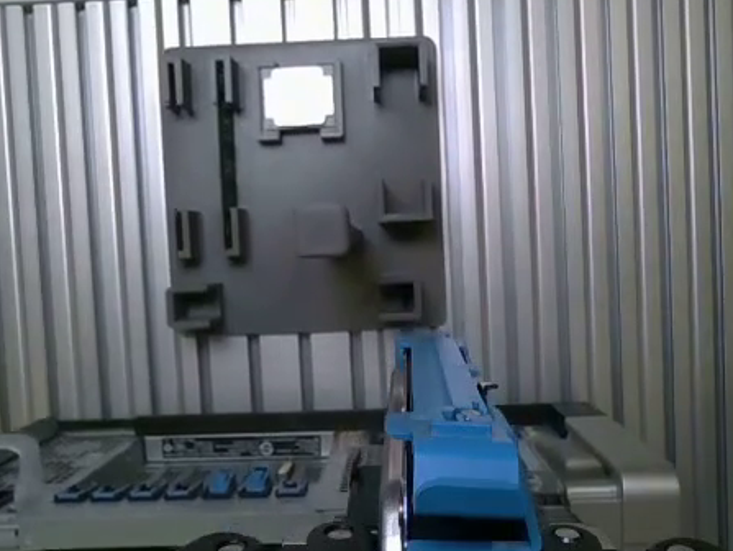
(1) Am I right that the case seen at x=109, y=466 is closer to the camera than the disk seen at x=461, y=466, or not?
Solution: no
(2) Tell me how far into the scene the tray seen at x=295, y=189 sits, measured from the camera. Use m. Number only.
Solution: 0.487
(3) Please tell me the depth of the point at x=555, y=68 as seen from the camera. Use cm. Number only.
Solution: 48.6
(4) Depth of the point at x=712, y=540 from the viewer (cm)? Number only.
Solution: 48.9
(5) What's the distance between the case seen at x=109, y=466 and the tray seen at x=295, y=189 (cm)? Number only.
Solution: 23.1
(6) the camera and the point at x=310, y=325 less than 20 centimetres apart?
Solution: no
